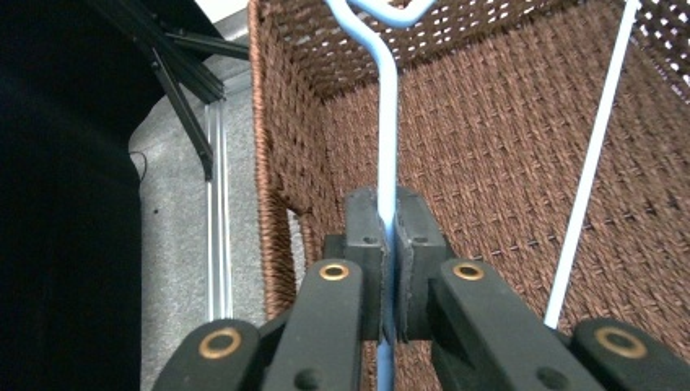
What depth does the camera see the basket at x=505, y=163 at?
0.258 m.
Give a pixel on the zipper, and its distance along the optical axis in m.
I can't find the zipper in this picture.
